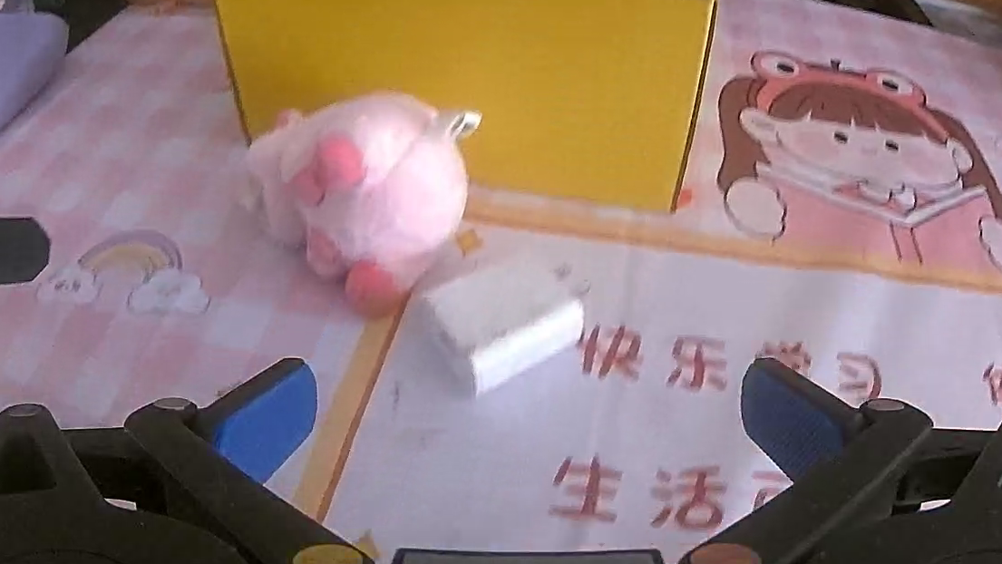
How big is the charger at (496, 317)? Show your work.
Physical span ~ 5.4 cm
Edges: (442, 347), (563, 282)
Apparent span = sqrt((563 - 442)**2 + (347 - 282)**2) = 137 px
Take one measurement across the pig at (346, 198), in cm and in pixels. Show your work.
Physical span ~ 8.4 cm
Edges: (302, 251), (426, 102)
Apparent span = sqrt((426 - 302)**2 + (251 - 102)**2) = 194 px
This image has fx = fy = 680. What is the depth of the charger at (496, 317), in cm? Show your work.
Depth = focal length * physical span / apparent span = 680 * 5.4 / 137 = 26.8 cm
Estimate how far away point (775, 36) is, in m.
0.497
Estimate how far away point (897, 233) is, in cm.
33.2
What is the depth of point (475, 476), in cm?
23.1
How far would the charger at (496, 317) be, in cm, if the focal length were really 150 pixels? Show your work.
Depth = focal length * physical span / apparent span = 150 * 5.4 / 137 = 5.9 cm
